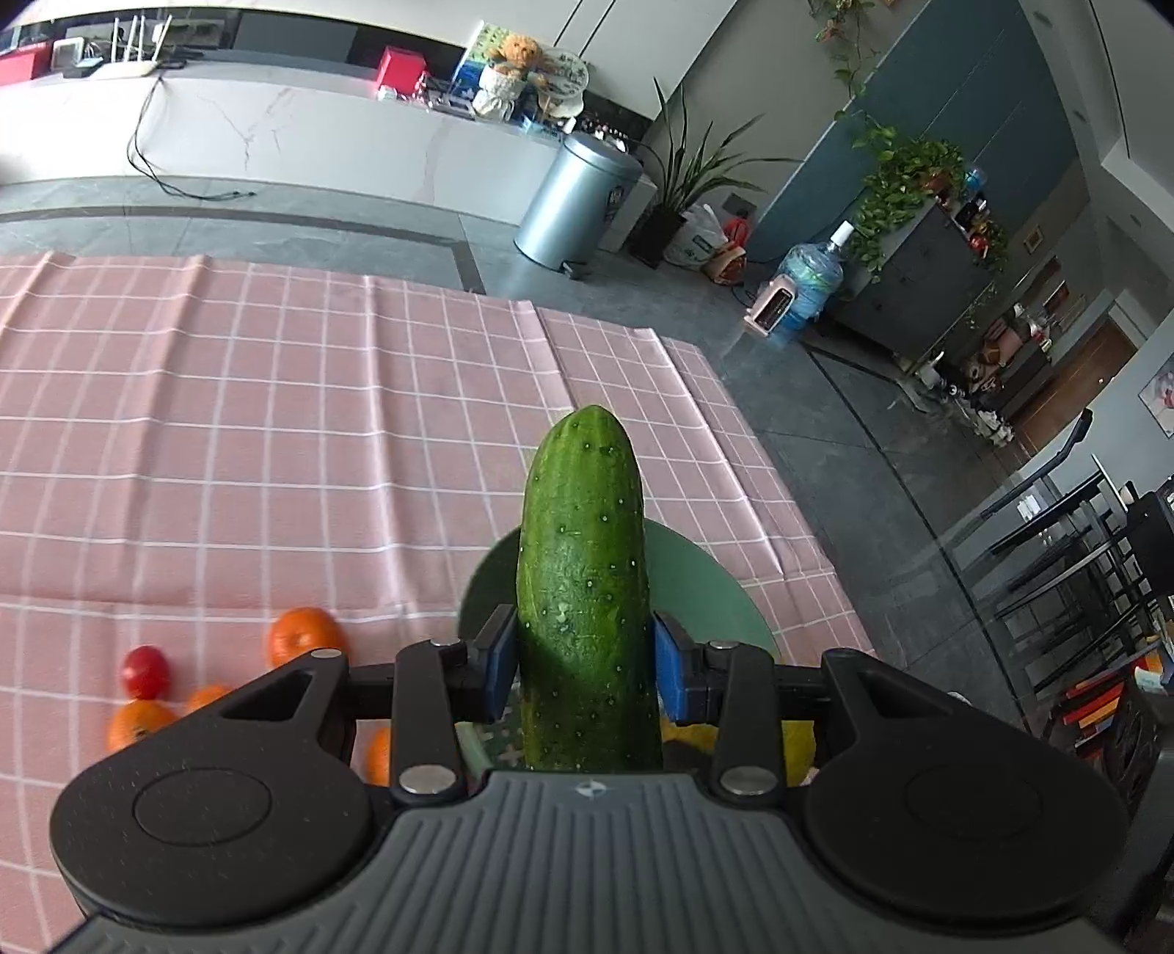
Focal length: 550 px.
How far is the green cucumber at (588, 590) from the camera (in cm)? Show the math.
Actual size ≈ 3.5 cm
Edges: (516, 595), (649, 586)
Size in pixels = √((649 - 516)² + (595 - 586)²) = 133 px
Distance = focal length × actual size / size in pixels = 550 × 3.5 / 133 = 14.5 cm
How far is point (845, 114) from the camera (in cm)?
174.9
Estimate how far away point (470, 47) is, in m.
1.247
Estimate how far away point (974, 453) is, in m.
3.194
